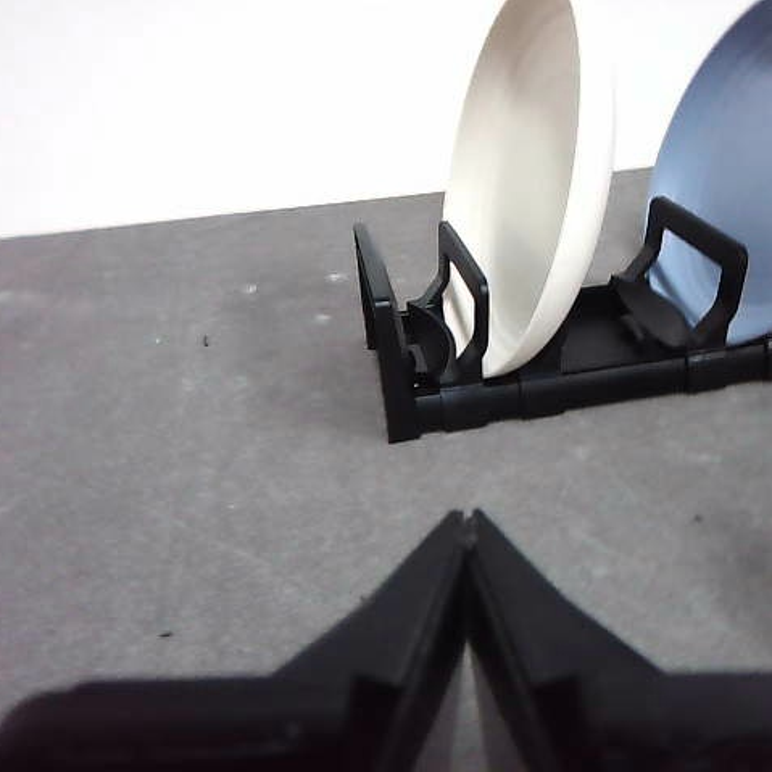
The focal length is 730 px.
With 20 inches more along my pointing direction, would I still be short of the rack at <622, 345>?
No.
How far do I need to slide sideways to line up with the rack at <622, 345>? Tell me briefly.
Something like 3.7 inches right.
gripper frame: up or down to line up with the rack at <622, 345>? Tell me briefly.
Go down.
